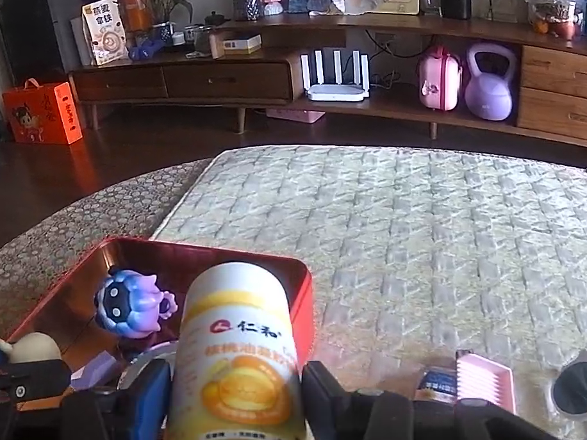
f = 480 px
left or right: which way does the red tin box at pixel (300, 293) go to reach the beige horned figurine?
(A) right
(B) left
(B)
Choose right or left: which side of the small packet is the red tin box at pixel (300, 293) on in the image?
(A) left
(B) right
(A)
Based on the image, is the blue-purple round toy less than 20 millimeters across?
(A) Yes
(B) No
(B)
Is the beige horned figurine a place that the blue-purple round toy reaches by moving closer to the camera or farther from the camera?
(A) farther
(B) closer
(B)
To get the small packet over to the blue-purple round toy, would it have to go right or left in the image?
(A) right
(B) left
(B)
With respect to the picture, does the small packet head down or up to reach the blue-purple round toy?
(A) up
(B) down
(A)
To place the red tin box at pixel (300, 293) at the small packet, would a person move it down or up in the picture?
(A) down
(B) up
(A)
